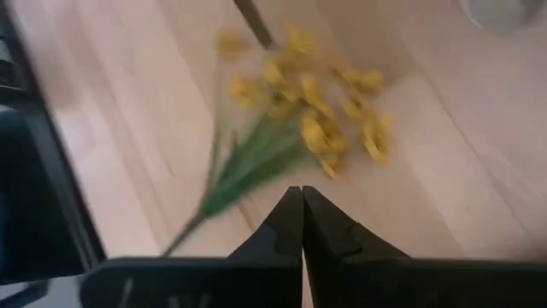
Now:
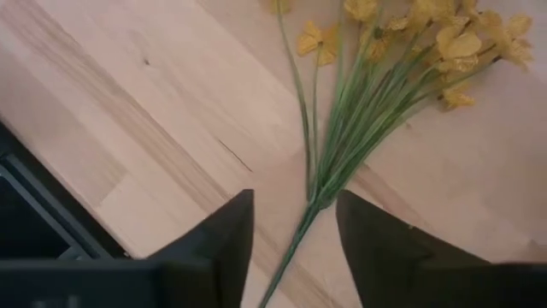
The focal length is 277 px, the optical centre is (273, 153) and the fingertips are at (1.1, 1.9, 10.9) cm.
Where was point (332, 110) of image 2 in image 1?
[236, 145]
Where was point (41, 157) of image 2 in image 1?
[56, 118]
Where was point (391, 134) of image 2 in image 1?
[274, 179]
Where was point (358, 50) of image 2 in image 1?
[263, 106]
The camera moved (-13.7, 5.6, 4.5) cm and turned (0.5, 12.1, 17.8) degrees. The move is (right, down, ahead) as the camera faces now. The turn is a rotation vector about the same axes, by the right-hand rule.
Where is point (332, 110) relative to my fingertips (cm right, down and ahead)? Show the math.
Match in image 1: (236, 145)
Lens distortion: small
With the camera's turn undone = (236, 145) rotated by (-0.5, -12.1, -17.8) degrees = (174, 169)
Parallax in x = 174 - 332 = -158 px
Pixels from centre = 174 - 273 = -99 px
Depth = (focal length * move right - pixels from centre * move ahead) / parallax = (277 * (-13.7) - (-99) * 4.5) / (-158) = (-3794.9 - (-445.5)) / (-158) = -3349.4 / (-158) = 21.2 cm
Right of the camera = (x - centre x) * depth / focal length = (332 - 273) * 21.2 / 277 = 4.5 cm
Down from the camera = (y - centre y) * depth / focal length = (110 - 153) * 21.2 / 277 = -3.3 cm
Offset = (right, down, depth) - fingertips = (4.5, -3.3, 21.2) - (1.1, 1.9, 10.9) = (3.4, -5.2, 10.3) cm
Would closing now pinch that exact spot? no
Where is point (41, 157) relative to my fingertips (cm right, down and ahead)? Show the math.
Match in image 1: (56, 118)
Lens distortion: small
With the camera's turn undone = (56, 118) rotated by (-0.5, -12.1, -17.8) degrees = (-59, 207)
Parallax in x = -59 - 41 = -100 px
Pixels from centre = -59 - 273 = -332 px
Depth = (focal length * move right - pixels from centre * move ahead) / parallax = (277 * (-13.7) - (-332) * 4.5) / (-100) = (-3794.9 - (-1494)) / (-100) = -2300.9 / (-100) = 23.0 cm
Right of the camera ~ -19.5 cm
Down from the camera ~ 0.4 cm
Offset = (right, down, depth) - fingertips = (-19.5, 0.4, 23.0) - (1.1, 1.9, 10.9) = (-20.6, -1.5, 12.1) cm
Would closing now pinch that exact spot? no
